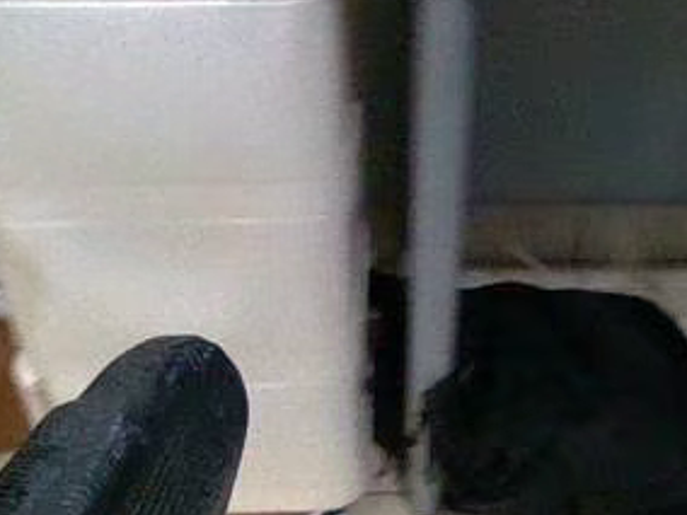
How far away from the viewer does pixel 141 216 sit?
78.8 centimetres

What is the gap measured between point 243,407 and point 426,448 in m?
0.856

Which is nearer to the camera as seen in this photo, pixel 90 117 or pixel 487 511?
pixel 90 117

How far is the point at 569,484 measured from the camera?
977mm

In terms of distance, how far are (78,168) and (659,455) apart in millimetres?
623

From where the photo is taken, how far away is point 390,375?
1.011m

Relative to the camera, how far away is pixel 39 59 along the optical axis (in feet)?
2.377

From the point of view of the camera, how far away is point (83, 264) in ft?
2.681

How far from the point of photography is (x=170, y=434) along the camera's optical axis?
3.22 inches

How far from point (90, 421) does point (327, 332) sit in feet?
2.546

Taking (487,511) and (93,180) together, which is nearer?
(93,180)

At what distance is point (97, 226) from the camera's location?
796 millimetres

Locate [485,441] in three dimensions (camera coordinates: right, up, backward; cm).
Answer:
(14.5, -18.9, -99.3)

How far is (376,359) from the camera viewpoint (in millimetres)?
988

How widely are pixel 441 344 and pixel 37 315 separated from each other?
337mm

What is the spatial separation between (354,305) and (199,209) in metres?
0.168

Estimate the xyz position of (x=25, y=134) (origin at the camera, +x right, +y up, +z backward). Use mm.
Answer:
(-227, 88, -758)

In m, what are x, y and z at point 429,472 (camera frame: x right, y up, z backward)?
(0.085, -0.214, -0.967)

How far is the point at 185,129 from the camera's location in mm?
745

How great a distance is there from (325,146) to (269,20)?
0.106 m
